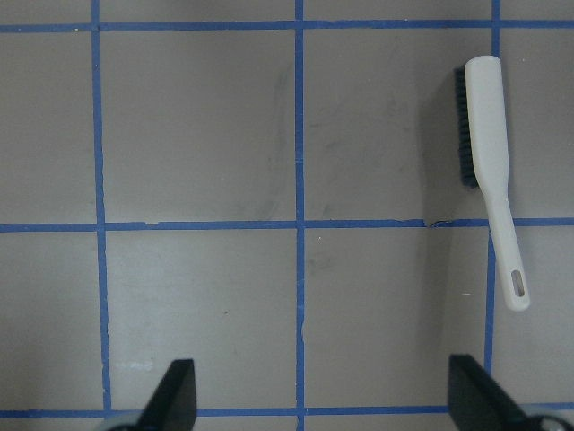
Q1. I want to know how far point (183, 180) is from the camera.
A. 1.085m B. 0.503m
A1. B

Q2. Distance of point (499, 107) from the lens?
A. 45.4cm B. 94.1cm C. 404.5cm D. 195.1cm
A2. A

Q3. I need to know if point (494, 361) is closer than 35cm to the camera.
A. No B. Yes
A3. A

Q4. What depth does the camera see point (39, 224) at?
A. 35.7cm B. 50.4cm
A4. B

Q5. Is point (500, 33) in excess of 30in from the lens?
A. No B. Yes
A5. A

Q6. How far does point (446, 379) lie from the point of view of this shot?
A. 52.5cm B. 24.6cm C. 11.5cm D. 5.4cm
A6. A

